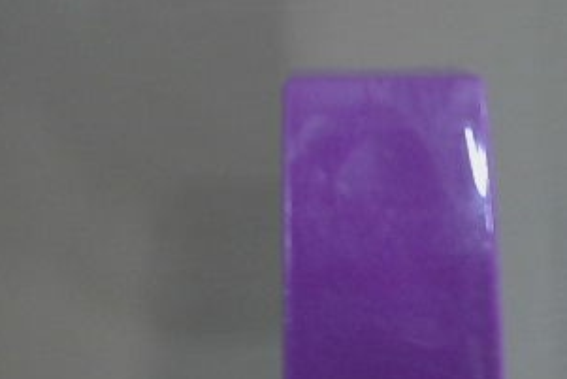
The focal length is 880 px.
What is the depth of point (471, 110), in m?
0.131
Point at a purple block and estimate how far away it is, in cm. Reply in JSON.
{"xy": [390, 247], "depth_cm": 12.6}
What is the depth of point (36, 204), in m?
0.212
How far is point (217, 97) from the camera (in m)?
0.211
